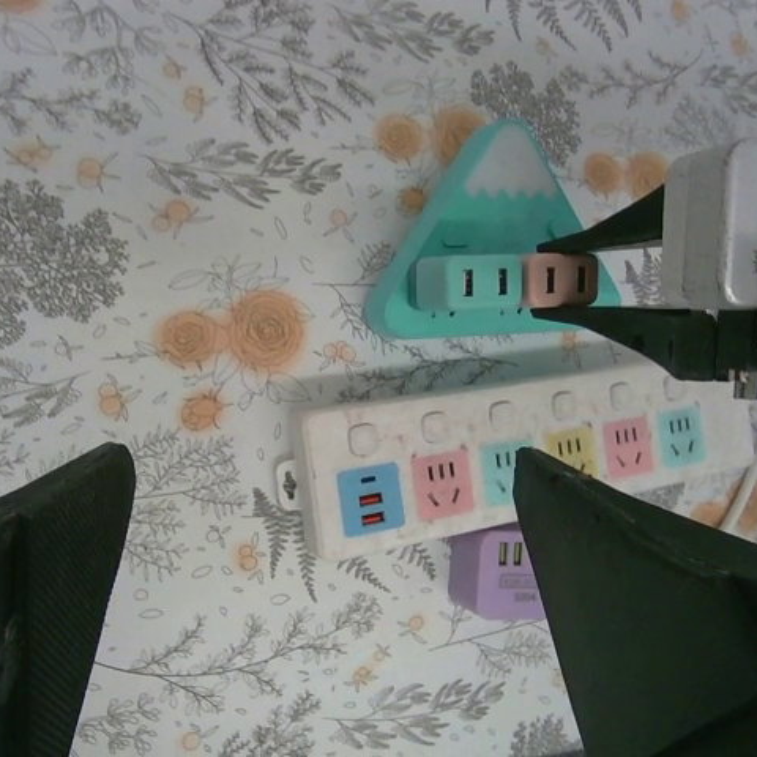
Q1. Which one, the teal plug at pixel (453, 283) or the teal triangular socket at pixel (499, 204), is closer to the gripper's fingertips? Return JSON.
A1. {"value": "teal plug"}

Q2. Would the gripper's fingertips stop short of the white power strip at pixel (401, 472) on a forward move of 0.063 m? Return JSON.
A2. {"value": true}

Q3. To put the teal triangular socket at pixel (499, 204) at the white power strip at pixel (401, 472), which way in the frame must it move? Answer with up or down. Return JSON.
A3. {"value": "down"}

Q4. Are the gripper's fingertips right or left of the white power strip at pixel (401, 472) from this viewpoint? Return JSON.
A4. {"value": "left"}

